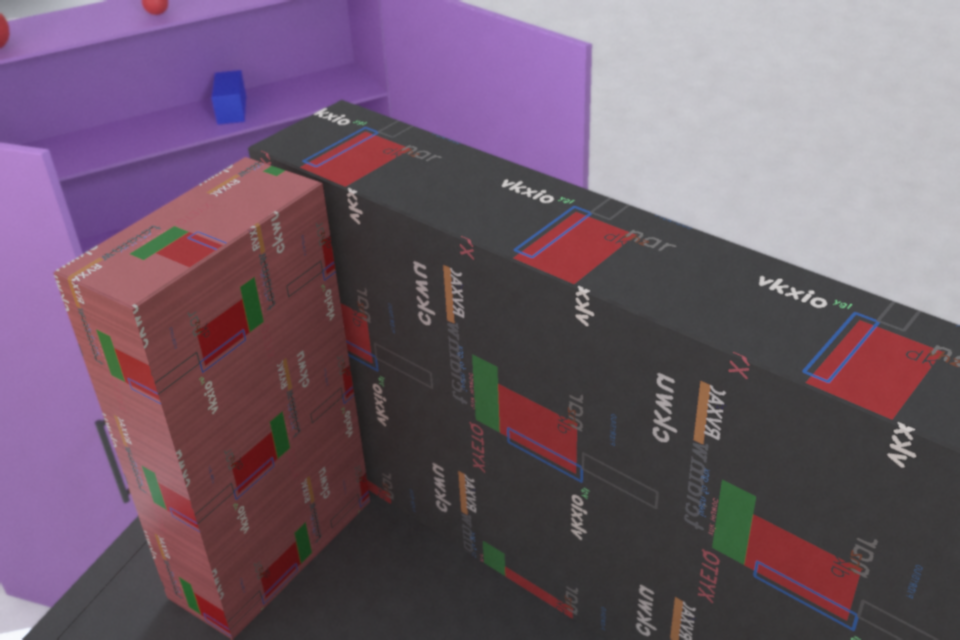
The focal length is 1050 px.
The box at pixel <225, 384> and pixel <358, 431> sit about 9.7 cm from each other.
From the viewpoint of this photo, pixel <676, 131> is 342.0 cm away.
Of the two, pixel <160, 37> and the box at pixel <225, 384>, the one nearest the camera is the box at pixel <225, 384>.
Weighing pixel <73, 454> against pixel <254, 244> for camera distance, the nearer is pixel <254, 244>.
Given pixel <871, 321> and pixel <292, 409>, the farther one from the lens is pixel <292, 409>.
